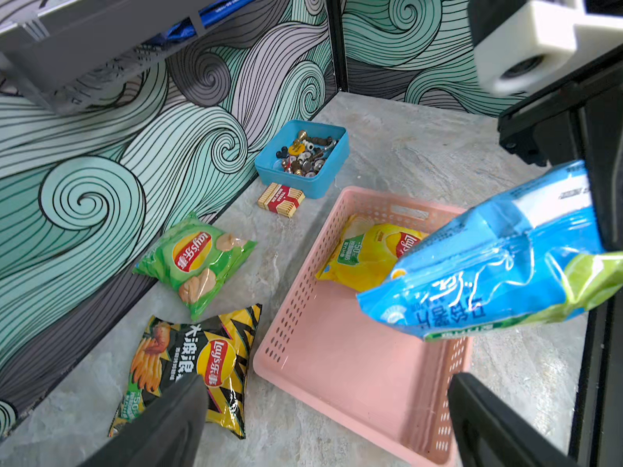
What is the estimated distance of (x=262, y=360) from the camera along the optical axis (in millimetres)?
371

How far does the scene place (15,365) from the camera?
0.470 m

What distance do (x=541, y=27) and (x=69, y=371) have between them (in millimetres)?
781

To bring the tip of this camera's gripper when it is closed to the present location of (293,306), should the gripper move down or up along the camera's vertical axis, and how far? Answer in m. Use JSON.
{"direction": "down", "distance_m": 0.056}

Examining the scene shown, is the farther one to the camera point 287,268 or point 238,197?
point 238,197

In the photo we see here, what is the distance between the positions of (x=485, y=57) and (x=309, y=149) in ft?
1.980

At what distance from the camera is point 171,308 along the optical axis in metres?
0.538

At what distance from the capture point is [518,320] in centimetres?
14.1

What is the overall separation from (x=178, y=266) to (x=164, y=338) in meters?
0.126

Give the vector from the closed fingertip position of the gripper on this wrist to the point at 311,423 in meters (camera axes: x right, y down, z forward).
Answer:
(-0.005, 0.204, 0.279)

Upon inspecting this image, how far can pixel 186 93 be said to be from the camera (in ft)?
1.800

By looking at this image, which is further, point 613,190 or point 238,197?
point 238,197

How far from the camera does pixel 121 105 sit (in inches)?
18.66

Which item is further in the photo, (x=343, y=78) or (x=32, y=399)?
(x=343, y=78)

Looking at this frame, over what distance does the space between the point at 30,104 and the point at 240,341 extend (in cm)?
43.3

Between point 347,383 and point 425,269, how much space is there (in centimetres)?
30.8

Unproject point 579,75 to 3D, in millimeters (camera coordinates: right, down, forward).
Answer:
(165, -91, 153)

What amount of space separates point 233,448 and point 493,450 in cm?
42.0

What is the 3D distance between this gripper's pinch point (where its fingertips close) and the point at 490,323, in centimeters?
10.8

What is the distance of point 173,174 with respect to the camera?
58.1 centimetres

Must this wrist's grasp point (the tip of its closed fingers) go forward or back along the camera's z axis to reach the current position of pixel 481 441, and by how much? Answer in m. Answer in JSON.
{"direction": "back", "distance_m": 0.020}

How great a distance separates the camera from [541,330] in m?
0.369

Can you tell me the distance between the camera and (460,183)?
55.3 centimetres

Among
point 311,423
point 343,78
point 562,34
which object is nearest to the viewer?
point 562,34

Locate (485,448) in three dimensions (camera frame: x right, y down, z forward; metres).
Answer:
(0.051, 0.059, 0.073)

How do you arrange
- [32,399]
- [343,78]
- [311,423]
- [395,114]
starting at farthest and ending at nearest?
[343,78]
[395,114]
[32,399]
[311,423]

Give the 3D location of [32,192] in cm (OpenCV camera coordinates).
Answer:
(-42.3, -5.9, 42.2)
